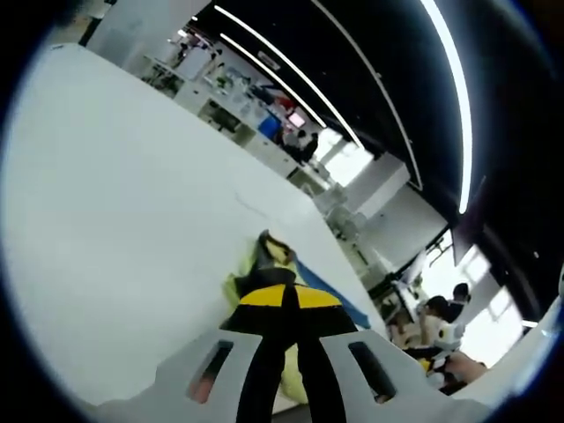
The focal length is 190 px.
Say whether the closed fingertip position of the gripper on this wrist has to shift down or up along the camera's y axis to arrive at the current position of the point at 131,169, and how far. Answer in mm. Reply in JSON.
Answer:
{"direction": "up", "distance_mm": 134}

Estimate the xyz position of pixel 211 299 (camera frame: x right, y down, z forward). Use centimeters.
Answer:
(-13.0, 15.4, 26.7)

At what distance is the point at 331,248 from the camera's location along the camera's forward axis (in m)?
0.952

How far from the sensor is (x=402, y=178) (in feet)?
13.499

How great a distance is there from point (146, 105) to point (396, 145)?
182.37 inches

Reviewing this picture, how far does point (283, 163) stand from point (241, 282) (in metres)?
2.463

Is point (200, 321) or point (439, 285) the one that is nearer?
point (200, 321)

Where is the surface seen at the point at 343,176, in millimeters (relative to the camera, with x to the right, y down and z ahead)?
(1564, -883, 5239)

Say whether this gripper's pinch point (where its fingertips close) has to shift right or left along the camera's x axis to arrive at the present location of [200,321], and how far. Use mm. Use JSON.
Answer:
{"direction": "left", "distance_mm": 130}

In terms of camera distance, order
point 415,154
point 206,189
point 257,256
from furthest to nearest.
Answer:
point 415,154
point 206,189
point 257,256

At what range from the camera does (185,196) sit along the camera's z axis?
0.401 meters

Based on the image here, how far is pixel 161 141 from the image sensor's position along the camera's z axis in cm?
46.4

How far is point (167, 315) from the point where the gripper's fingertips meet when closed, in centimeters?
20.2

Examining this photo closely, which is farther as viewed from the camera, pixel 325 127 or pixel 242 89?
pixel 325 127

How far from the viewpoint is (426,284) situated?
3226 mm

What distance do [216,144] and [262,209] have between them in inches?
16.17

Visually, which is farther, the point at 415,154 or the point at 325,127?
the point at 325,127

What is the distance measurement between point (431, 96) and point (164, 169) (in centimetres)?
307.5

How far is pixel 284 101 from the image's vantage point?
5.383 m

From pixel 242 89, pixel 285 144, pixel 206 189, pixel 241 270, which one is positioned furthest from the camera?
pixel 242 89

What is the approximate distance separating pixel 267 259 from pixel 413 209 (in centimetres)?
512.7

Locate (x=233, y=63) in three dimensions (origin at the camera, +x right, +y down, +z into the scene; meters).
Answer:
(-1.865, -4.775, 4.638)

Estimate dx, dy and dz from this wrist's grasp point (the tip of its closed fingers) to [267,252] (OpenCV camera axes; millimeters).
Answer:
(-52, 62, 330)

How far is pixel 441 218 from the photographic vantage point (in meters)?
3.623

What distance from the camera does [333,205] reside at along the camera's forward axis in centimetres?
274.8

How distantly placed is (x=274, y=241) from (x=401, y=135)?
3866mm

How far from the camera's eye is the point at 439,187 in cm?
333.8
